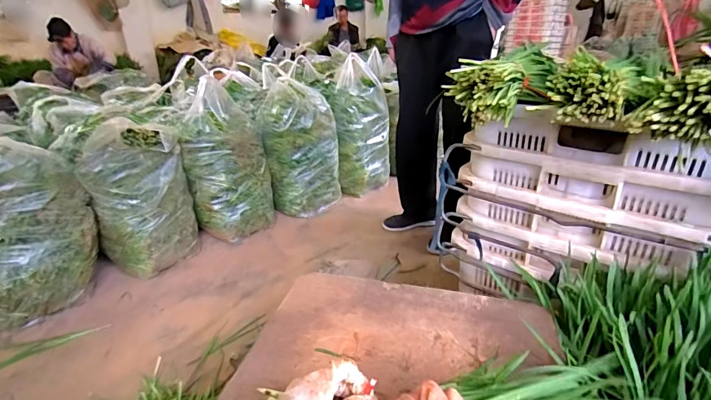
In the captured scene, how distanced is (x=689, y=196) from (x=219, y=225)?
1347 millimetres

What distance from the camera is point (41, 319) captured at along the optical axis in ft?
3.671

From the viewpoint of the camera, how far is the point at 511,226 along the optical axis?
0.767 meters

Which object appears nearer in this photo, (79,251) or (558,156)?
(558,156)

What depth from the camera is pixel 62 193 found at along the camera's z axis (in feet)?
3.696

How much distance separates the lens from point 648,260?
0.621 m

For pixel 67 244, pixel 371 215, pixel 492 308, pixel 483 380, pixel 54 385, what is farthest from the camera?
pixel 371 215

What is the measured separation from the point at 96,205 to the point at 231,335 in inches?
23.57

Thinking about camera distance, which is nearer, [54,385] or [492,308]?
[492,308]

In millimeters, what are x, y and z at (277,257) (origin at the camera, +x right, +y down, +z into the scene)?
(-291, 212, 1438)

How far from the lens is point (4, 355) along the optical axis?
3.438ft

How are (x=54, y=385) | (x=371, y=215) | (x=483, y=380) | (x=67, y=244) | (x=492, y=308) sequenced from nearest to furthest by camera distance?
(x=483, y=380), (x=492, y=308), (x=54, y=385), (x=67, y=244), (x=371, y=215)

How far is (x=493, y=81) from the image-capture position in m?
0.579

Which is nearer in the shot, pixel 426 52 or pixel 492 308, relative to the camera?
pixel 492 308

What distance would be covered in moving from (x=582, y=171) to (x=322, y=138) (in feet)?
3.693

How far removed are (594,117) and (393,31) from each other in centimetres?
95.8

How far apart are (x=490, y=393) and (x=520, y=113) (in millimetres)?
506

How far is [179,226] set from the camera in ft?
4.411

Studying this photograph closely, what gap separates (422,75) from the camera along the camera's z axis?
4.240 ft

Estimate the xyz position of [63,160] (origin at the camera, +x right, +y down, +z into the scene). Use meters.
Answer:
(-0.856, -0.116, 1.135)

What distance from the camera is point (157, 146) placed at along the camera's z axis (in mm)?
1248

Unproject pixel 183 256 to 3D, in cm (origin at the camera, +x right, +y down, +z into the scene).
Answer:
(-61.2, 20.2, 138.0)

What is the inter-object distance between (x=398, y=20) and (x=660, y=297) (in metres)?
1.120
